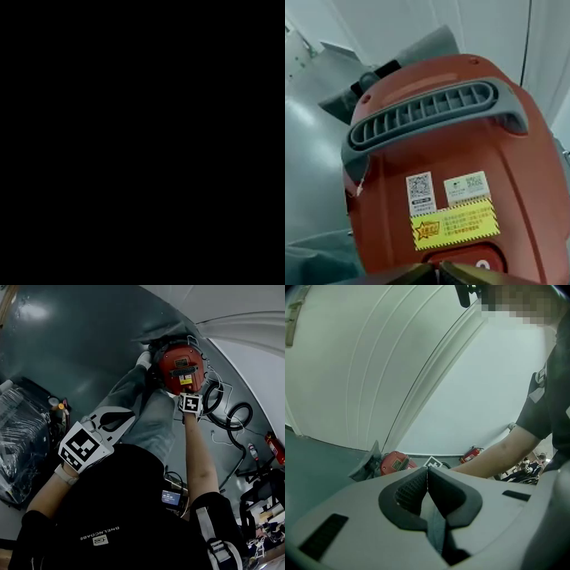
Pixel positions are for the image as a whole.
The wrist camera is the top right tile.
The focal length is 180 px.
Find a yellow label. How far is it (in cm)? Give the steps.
Position in the image: (454, 220)
Edges: (413, 234), (495, 215)
Span in pixels = sqrt((495 - 413)^2 + (234 - 215)^2) = 84 px
Real span ≈ 6.0 cm
Distance from the camera = focal length * real span / span in pixels = 180 * 6.0 / 84 = 12.9 cm
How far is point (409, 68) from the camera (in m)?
0.19
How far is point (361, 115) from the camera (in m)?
0.19
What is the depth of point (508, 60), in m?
0.38
